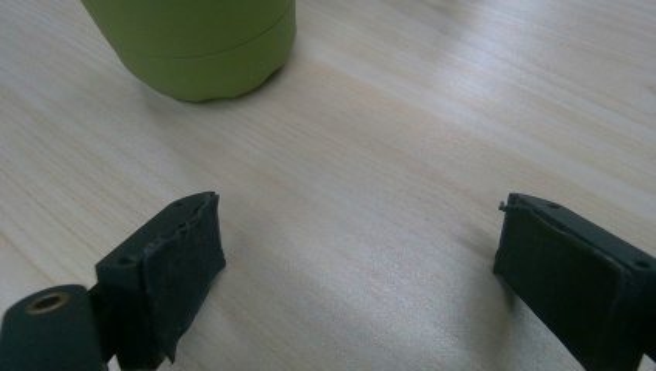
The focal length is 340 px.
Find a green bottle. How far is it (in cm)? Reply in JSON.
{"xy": [203, 48], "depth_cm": 10.5}
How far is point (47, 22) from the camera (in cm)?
15.5
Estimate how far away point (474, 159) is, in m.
0.121
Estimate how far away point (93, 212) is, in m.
0.110
